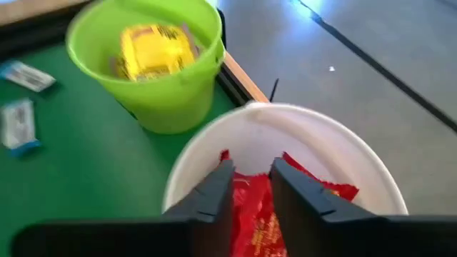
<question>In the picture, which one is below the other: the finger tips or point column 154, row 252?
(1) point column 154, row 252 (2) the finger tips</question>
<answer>(1) point column 154, row 252</answer>
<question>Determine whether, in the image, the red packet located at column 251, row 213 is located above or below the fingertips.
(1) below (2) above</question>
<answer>(1) below</answer>
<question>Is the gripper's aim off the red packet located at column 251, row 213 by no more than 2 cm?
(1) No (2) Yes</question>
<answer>(1) No</answer>
